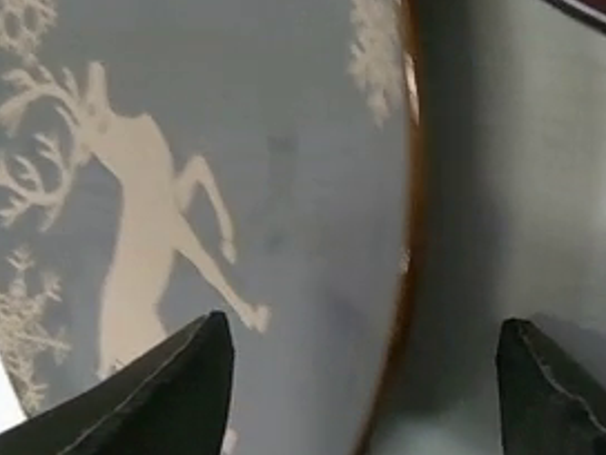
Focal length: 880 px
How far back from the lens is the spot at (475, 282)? 15.2 cm
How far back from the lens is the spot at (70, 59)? 25.3 cm
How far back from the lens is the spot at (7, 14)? 27.4 cm
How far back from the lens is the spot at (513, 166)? 14.3 cm
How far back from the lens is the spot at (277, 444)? 17.9 cm
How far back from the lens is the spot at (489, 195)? 14.8 cm
